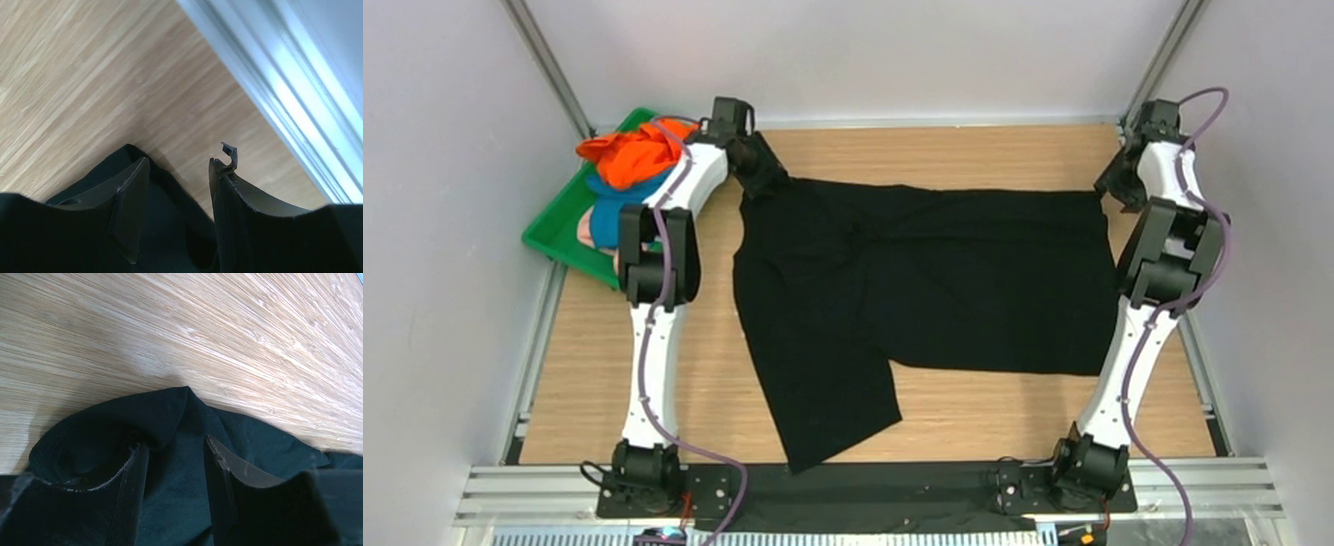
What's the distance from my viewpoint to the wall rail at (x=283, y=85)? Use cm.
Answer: 15.7
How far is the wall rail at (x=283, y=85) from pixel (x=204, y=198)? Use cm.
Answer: 10.3
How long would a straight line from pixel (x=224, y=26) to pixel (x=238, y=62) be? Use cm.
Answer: 2.5
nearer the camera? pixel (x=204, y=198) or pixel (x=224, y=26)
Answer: pixel (x=224, y=26)
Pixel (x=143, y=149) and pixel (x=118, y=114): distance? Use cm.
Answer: 3.1
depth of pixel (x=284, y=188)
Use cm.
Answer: 16.5
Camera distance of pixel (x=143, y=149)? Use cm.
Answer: 16.4
